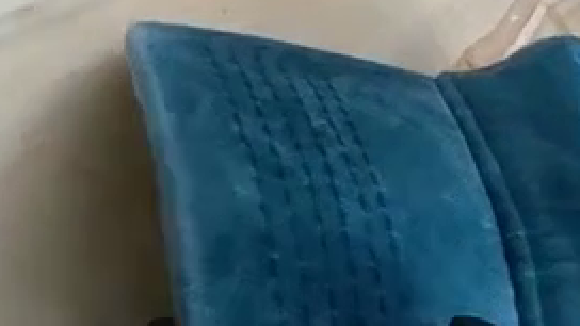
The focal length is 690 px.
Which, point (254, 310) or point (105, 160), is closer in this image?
point (254, 310)

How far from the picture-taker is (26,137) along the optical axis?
12.7cm

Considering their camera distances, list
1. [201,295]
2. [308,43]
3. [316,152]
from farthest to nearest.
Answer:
[308,43], [316,152], [201,295]

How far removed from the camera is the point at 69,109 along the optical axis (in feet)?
0.450

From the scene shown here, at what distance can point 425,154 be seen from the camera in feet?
0.431

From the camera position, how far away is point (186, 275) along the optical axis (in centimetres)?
9.8

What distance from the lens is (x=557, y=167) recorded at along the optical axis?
0.483 feet

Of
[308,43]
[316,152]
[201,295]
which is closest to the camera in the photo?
[201,295]

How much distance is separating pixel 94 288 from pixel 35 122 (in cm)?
3.4

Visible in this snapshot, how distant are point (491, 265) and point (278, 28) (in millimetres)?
102

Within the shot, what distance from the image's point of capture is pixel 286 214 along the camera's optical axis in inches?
4.32

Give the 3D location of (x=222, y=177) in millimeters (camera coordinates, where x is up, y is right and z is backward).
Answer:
(-2, -11, -107)

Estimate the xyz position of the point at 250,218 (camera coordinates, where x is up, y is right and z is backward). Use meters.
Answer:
(-0.009, -0.006, -0.107)

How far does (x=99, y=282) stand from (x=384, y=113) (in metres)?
0.062

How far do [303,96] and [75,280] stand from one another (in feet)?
0.173

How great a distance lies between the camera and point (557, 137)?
0.499 feet

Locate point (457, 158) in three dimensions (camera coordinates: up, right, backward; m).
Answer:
(0.001, 0.032, -0.136)

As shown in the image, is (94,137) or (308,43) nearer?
(94,137)

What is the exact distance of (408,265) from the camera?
116 mm

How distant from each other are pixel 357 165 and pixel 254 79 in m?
0.023

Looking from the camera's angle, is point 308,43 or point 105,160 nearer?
point 105,160

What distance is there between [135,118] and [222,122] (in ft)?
0.135

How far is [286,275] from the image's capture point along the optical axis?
106mm
